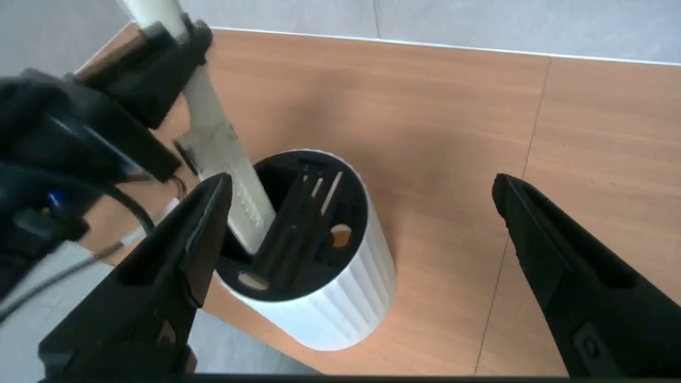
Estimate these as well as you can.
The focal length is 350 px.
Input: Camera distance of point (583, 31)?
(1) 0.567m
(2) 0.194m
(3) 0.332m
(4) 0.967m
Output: (1)
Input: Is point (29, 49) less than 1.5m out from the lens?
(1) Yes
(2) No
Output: (1)
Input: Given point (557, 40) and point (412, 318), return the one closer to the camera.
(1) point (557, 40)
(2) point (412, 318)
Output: (2)
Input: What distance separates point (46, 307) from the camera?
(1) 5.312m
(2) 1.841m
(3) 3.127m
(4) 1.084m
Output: (4)
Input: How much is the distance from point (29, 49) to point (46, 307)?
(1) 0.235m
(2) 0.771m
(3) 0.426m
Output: (2)
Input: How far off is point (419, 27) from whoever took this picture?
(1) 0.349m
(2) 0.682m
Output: (2)
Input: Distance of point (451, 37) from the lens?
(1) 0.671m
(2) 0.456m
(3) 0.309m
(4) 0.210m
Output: (1)
